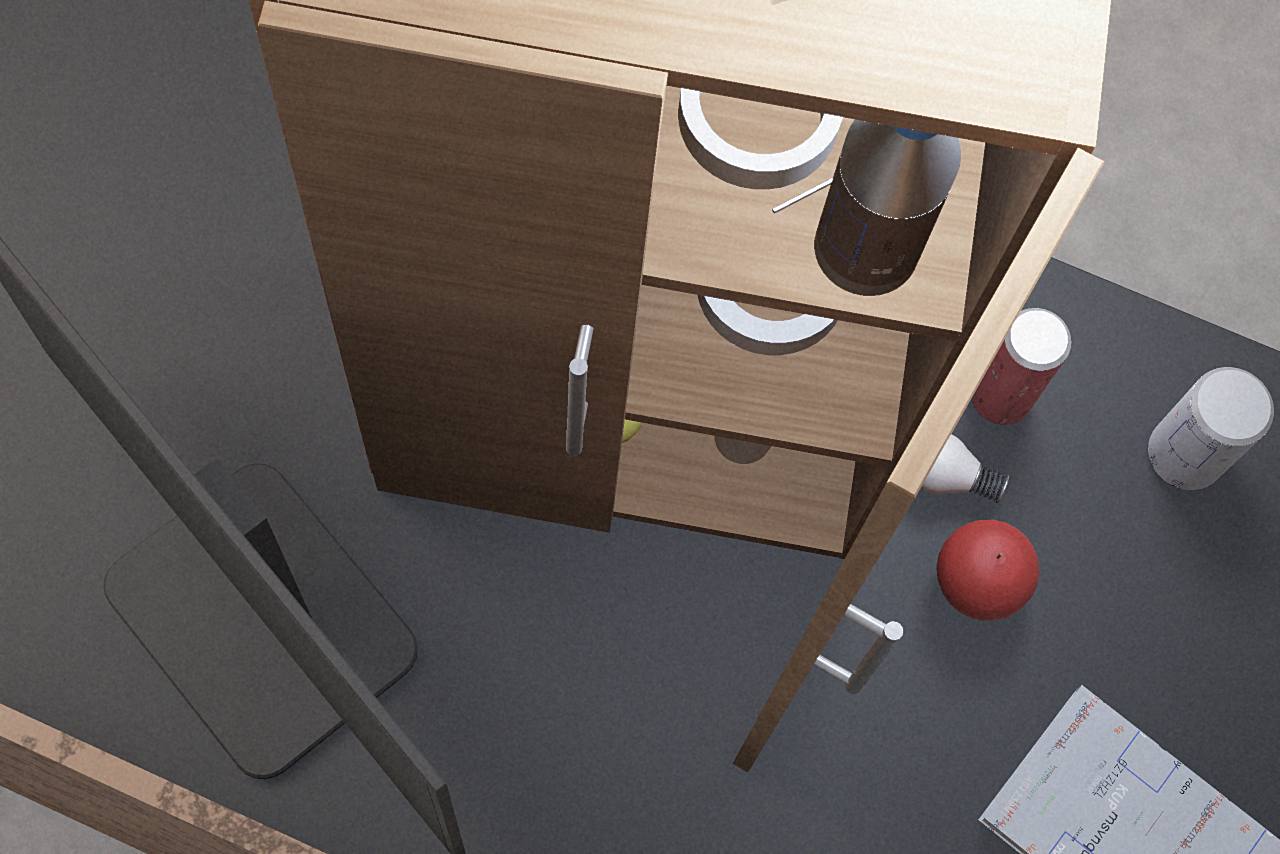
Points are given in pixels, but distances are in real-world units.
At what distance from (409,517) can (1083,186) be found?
2.638ft

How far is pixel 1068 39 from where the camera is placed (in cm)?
92.2

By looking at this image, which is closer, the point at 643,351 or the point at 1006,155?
the point at 1006,155

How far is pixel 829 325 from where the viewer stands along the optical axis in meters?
1.354

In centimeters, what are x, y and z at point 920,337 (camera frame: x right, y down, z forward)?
(19.1, -6.1, 130.8)

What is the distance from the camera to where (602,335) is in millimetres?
1183

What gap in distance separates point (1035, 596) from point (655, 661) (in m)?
0.317

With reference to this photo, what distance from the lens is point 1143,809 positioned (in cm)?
150.2

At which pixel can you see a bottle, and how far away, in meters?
[883, 205], 1.020 meters

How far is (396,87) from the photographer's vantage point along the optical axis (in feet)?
3.071

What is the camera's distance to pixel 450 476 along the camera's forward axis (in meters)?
1.504

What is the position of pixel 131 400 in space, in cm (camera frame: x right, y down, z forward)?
(-31.1, -1.6, 117.4)

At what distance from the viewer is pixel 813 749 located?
1.523 meters

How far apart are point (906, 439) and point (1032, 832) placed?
15.06 inches

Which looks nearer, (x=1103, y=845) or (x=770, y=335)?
(x=770, y=335)

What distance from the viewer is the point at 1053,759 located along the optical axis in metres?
1.512

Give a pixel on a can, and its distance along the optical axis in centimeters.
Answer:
[1022, 366], 150.3 centimeters

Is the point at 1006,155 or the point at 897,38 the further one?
the point at 1006,155

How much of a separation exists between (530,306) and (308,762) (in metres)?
0.514
